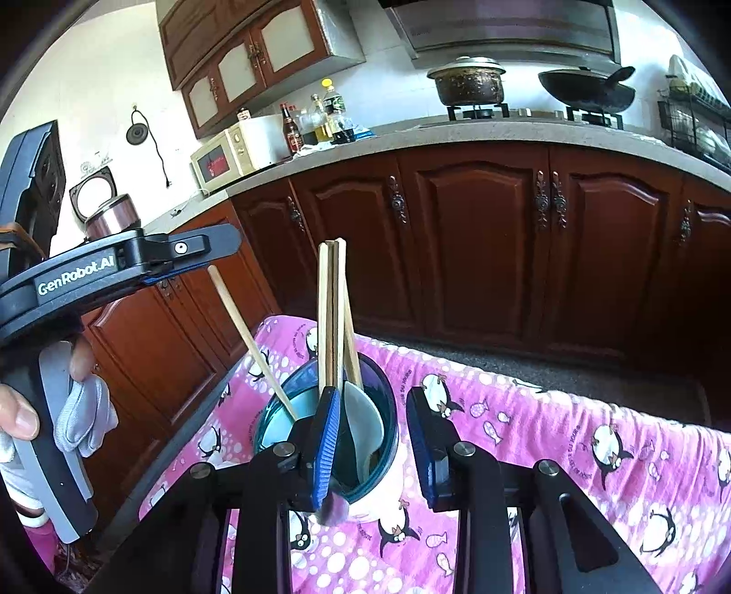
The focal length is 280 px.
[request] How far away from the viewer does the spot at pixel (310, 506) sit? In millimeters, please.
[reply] 71 mm
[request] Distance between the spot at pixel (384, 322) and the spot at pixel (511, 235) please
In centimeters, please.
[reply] 62.5 cm
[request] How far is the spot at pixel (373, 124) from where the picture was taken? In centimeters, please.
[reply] 109.6 cm
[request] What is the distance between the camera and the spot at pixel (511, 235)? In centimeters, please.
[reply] 65.8 cm
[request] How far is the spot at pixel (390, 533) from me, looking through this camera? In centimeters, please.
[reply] 21.8 cm
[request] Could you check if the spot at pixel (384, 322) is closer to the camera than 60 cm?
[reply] no
